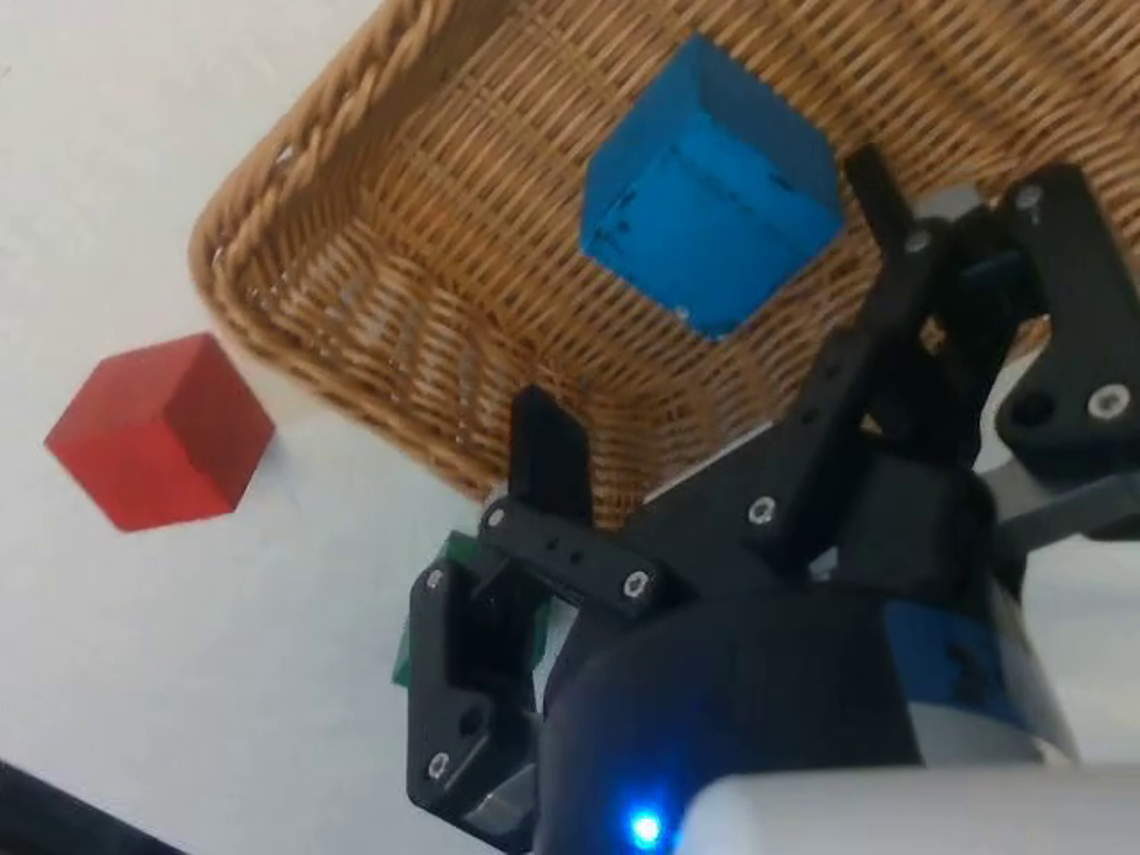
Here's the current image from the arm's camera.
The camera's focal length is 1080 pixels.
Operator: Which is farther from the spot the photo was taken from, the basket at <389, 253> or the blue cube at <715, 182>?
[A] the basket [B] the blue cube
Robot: [A]
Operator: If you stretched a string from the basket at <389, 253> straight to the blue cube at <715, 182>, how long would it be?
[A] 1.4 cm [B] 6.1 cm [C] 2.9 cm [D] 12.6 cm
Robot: [D]
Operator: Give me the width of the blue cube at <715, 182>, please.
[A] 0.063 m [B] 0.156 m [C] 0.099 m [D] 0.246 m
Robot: [A]
